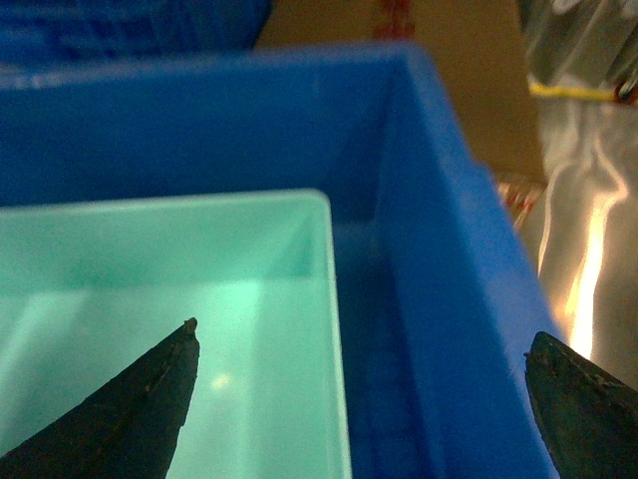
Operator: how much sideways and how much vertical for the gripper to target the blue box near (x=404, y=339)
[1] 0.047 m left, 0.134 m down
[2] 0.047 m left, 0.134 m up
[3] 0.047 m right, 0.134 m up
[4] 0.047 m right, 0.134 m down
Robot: [4]
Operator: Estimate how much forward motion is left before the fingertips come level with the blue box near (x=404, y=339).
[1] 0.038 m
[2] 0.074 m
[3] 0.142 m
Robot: [3]
